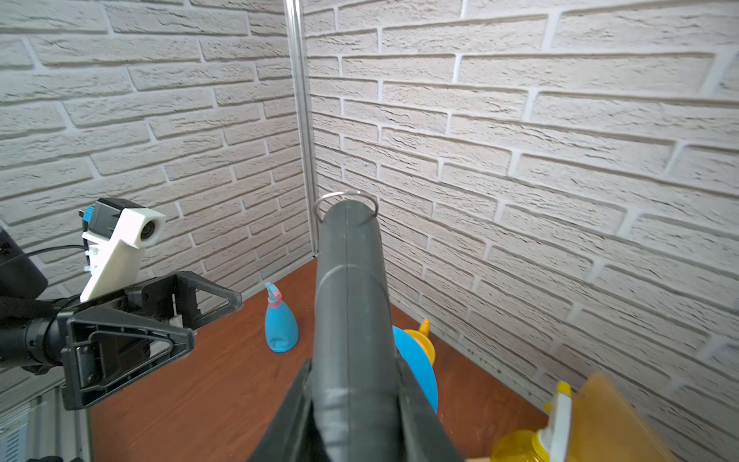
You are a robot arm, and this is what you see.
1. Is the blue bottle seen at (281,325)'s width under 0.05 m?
No
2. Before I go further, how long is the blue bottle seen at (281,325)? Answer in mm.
Approximately 150 mm
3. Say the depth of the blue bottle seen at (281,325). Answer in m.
Approximately 0.653 m
